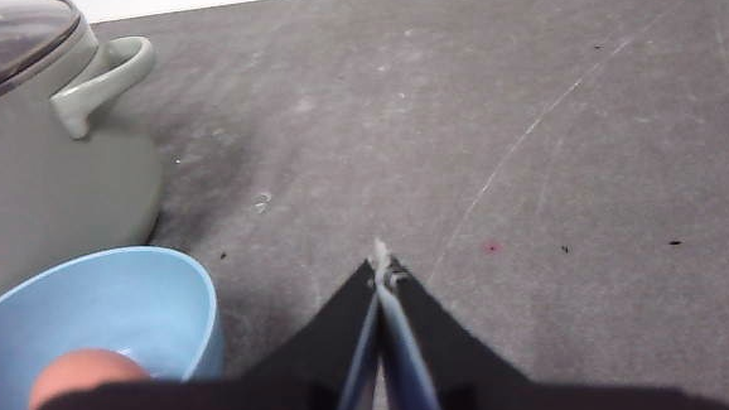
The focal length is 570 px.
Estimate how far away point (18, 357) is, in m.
0.26
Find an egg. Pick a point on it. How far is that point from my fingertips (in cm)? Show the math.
Where the fingertips would meet: pixel (381, 272), depth ≈ 13.4 cm
Egg: pixel (86, 376), depth ≈ 23.2 cm
Ahead = object depth - fingertip depth = 23.2 - 13.4 = 9.8 cm
Right of the fingertips ≈ -12.0 cm
Down from the fingertips ≈ 6.1 cm
Total distance = √(ahead² + right² + down²) = √(9.8² + (-12.0)² + 6.1²) = 16.7 cm
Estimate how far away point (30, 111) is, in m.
0.27
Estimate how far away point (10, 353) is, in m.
0.26
